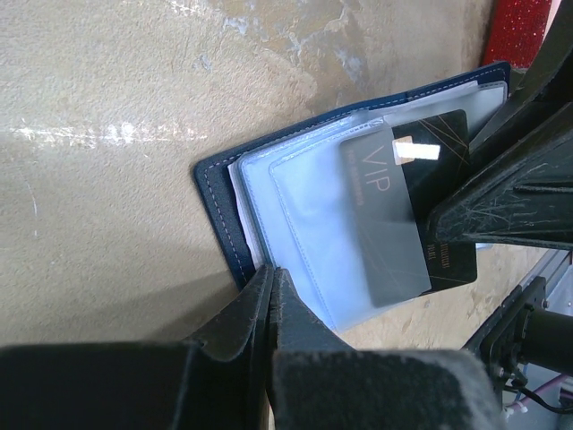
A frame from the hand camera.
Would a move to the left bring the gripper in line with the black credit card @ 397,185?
No
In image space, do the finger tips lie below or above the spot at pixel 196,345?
The finger tips appear above the spot at pixel 196,345 in the frame.
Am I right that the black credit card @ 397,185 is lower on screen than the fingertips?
No.
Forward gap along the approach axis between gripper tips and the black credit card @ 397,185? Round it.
3 cm ahead.
